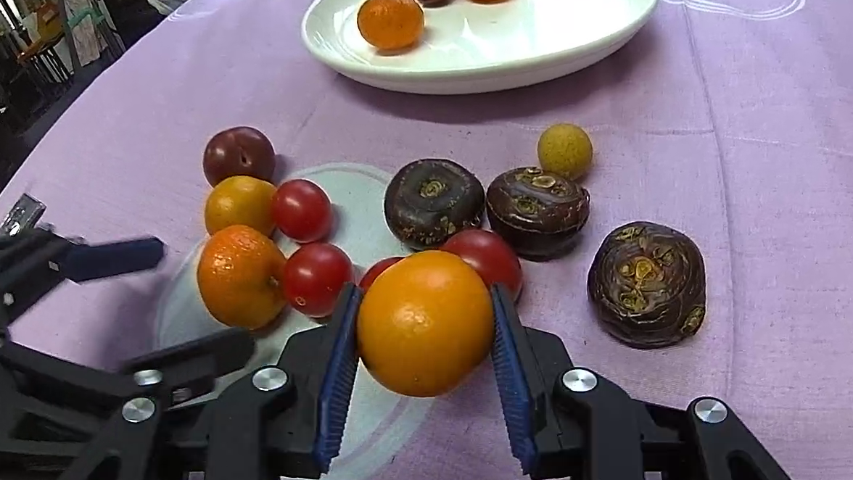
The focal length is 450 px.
1. If y grows downward from the top of the photo, does the orange located at 425,325 have a bigger y than the small yellow fruit located at 562,149?
yes
2. Setting something down next to the small yellow fruit located at 562,149 but not between the small yellow fruit located at 562,149 and the orange located at 425,325, which side of the small yellow fruit located at 562,149 should it go, left or right?
right
3. To bring the small yellow fruit located at 562,149 into the middle of the view after focusing on the orange located at 425,325, should I tell the operator to pan left or right?
right
